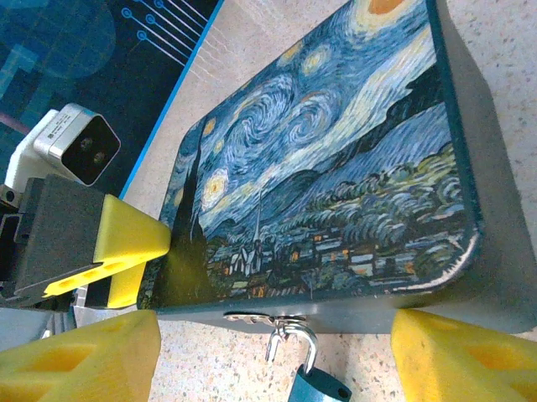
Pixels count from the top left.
Report the depth value at the hasp near 256,318. Round it. Reply in plain English. Answer: Maybe 12 cm.
